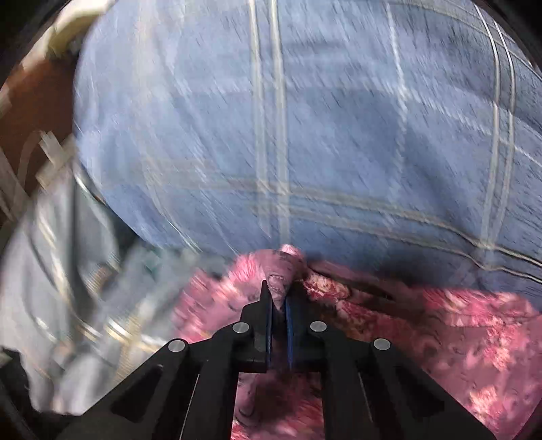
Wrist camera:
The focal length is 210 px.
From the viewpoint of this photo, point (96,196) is 0.24 meters away.
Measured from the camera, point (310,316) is 0.08 meters away.
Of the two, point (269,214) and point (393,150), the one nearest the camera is point (393,150).
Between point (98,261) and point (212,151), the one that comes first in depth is point (212,151).
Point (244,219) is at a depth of 0.15 meters.
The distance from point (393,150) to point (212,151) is 0.11 meters.
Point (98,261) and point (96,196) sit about 0.10 meters from each other.
